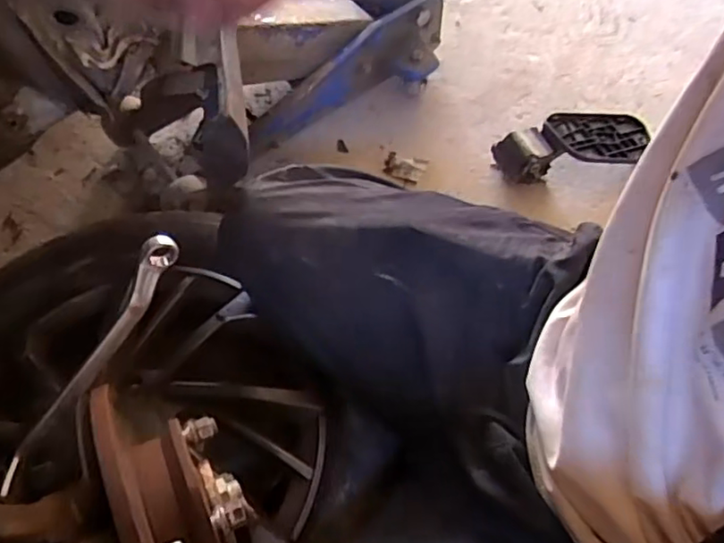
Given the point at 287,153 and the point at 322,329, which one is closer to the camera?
the point at 322,329

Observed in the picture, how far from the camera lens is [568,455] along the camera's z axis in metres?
0.41

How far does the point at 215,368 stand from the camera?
2.212 ft

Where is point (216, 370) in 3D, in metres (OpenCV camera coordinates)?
(-0.164, 0.111, 0.673)

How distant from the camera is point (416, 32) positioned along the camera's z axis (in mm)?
994

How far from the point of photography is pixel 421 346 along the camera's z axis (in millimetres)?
553

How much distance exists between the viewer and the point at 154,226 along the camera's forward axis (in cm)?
77.5

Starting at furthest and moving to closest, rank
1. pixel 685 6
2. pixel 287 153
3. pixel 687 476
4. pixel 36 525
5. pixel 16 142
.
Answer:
pixel 685 6 > pixel 287 153 > pixel 16 142 > pixel 36 525 > pixel 687 476

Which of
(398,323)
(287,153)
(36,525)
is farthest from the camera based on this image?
(287,153)

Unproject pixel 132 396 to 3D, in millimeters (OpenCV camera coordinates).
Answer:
(-256, 140, 667)

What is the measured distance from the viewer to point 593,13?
3.828 feet

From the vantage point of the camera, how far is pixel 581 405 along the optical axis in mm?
413

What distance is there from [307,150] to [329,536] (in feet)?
2.21

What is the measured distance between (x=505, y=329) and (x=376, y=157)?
1.835 feet

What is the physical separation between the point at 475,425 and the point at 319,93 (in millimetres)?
685

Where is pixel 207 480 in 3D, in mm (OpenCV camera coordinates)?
(-117, 159, 453)

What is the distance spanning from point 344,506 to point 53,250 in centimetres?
47.1

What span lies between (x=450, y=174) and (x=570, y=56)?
0.36 metres

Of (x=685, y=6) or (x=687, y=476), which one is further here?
(x=685, y=6)

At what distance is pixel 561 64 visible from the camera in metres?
1.11

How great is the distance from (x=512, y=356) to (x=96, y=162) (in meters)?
0.82

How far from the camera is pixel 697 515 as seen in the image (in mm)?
329

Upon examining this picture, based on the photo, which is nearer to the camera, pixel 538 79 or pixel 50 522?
pixel 50 522
